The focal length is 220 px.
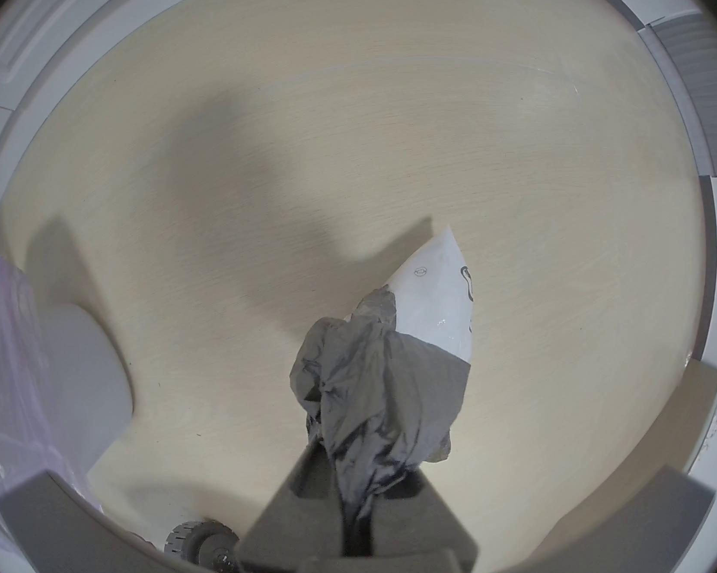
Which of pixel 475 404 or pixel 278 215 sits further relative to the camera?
pixel 475 404

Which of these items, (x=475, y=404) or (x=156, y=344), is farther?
(x=475, y=404)

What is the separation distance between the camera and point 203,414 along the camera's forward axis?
18.5 centimetres

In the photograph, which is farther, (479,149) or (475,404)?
(475,404)

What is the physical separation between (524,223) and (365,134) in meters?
0.175

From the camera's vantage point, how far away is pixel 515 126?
179 mm

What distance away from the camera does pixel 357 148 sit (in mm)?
168

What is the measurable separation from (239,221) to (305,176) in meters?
0.065

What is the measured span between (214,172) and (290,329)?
152mm

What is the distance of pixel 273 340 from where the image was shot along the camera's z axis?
18.3 centimetres

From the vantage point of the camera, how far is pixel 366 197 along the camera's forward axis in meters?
0.175

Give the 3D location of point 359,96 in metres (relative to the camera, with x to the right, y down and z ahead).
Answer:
(0.002, -0.165, 0.162)

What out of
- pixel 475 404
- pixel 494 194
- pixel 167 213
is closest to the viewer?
pixel 167 213

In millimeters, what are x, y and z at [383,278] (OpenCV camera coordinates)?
(21, -7, 186)

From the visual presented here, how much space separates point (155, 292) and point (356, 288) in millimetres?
192

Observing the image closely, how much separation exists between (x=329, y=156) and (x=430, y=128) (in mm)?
94

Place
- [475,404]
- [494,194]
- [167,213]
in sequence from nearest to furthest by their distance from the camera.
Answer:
[167,213], [494,194], [475,404]

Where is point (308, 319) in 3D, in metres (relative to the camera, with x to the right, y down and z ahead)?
(-0.041, 0.027, 0.183)

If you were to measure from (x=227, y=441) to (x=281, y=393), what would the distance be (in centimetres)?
10.2

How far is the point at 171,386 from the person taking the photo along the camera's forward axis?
17.9 centimetres

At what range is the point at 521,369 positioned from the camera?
22.0 cm

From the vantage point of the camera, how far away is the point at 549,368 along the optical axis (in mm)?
228

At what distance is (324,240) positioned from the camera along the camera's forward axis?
0.578ft
